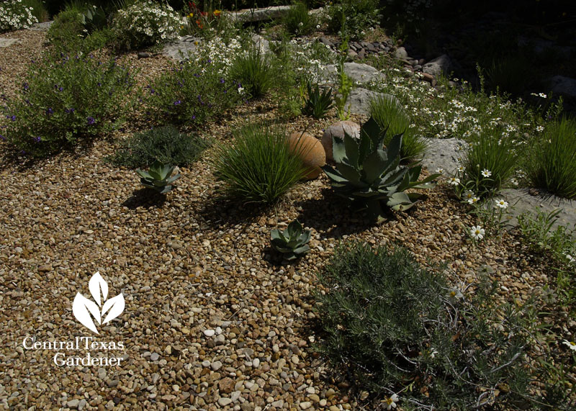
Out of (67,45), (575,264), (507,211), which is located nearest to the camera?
(575,264)

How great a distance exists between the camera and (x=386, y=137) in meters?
4.38

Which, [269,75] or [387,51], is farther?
[387,51]

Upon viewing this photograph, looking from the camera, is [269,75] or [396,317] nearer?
[396,317]

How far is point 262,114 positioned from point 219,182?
4.91ft

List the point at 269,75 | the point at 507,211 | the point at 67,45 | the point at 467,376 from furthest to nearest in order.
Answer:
the point at 67,45 → the point at 269,75 → the point at 507,211 → the point at 467,376

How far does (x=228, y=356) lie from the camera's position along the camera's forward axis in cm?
271

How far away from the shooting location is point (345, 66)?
21.7ft

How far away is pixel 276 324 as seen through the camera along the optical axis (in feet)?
9.52

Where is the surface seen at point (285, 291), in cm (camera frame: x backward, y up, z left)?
(-313, -66, 2)

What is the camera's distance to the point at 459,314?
276cm

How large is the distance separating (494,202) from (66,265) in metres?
3.85

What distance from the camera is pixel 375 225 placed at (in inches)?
143

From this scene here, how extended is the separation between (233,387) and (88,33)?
814 centimetres

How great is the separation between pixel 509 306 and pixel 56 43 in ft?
28.0

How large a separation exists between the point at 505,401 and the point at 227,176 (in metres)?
2.72

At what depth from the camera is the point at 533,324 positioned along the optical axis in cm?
272

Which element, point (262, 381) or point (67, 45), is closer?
point (262, 381)

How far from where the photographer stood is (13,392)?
2.56 m

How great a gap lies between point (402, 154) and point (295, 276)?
199 cm

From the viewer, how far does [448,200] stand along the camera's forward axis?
3906 mm

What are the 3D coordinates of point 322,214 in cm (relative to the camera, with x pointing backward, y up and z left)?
(-378, -8, -32)

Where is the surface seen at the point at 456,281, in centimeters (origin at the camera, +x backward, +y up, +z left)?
(-311, -58, -128)
